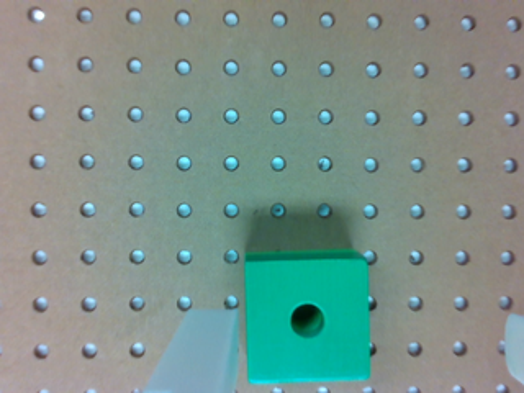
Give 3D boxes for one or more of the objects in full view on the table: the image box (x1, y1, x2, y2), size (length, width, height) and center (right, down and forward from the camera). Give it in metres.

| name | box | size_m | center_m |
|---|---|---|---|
| green block | [246, 249, 370, 383] | [0.062, 0.058, 0.032] | [0.022, 0.058, 0.260] |

